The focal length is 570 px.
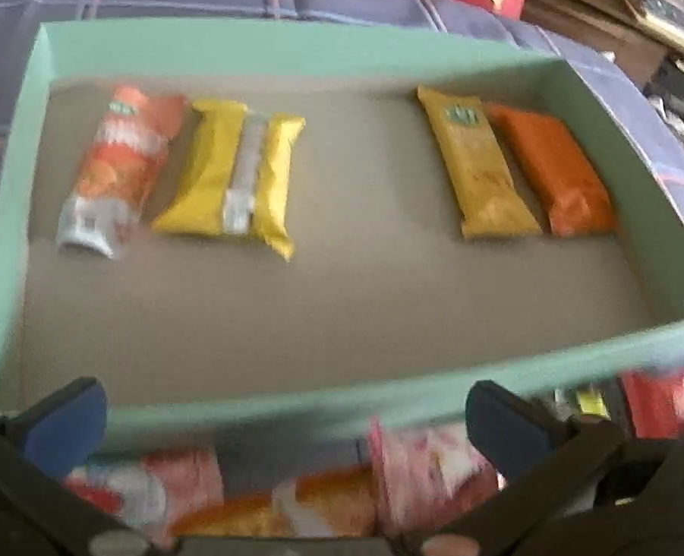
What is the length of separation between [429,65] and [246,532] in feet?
1.073

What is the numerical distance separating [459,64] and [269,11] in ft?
0.555

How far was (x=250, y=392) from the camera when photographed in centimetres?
24.1

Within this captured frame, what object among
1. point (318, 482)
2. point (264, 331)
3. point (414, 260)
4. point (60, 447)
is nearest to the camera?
point (60, 447)

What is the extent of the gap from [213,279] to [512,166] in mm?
223

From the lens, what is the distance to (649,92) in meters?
0.873

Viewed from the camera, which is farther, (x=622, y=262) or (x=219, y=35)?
(x=622, y=262)

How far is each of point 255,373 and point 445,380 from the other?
0.283 feet

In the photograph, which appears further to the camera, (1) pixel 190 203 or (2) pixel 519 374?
(1) pixel 190 203

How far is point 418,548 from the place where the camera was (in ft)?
0.211

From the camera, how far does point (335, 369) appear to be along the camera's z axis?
258 millimetres

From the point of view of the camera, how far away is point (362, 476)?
0.630 feet

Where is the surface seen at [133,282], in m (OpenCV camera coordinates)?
(-0.099, 0.003, 0.255)

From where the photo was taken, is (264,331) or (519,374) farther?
(264,331)

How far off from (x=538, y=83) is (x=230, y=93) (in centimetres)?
24.2

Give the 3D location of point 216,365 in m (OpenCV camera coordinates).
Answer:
(-0.055, 0.039, 0.244)

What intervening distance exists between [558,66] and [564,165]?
94 mm

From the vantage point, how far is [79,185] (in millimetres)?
261

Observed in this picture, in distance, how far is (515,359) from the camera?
287 mm

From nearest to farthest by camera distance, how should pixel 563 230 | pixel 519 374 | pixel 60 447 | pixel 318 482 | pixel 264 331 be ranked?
pixel 60 447 → pixel 318 482 → pixel 519 374 → pixel 264 331 → pixel 563 230

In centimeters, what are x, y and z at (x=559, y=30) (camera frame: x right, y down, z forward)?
(32.2, -34.9, 71.7)

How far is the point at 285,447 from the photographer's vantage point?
0.230 meters

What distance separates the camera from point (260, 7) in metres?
0.432
